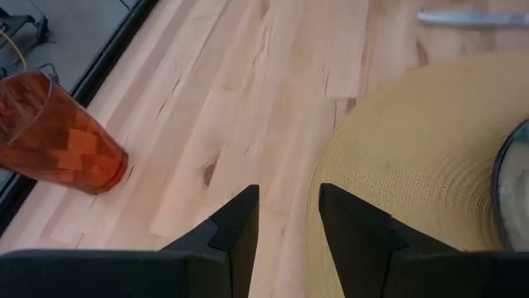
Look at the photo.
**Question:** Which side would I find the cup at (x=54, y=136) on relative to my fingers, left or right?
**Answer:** Left

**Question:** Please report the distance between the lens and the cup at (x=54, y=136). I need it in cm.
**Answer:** About 23.0 centimetres

